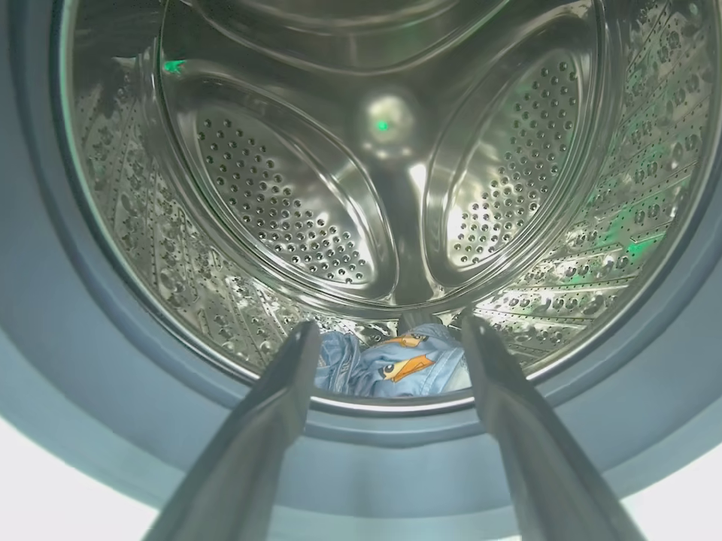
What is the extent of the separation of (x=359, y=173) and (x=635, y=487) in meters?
0.38

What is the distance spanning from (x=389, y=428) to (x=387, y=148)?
316 millimetres

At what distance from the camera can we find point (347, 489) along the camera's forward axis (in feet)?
0.60

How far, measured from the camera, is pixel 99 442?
147 millimetres

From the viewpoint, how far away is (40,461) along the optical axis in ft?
0.50

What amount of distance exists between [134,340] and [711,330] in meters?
0.27

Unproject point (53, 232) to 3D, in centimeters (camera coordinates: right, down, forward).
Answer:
(-12.2, -1.5, 15.7)

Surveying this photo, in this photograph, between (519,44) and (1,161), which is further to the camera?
(519,44)

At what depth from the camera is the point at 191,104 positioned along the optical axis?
408mm

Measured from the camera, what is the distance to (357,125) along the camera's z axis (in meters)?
0.42

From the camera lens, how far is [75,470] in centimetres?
15.4

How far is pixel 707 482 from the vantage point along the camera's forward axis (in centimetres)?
15.5

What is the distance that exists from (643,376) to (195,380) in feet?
0.76

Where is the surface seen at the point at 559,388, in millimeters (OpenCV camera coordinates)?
(117, 70, 203)

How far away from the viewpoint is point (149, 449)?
0.15 meters

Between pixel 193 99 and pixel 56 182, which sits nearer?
pixel 56 182
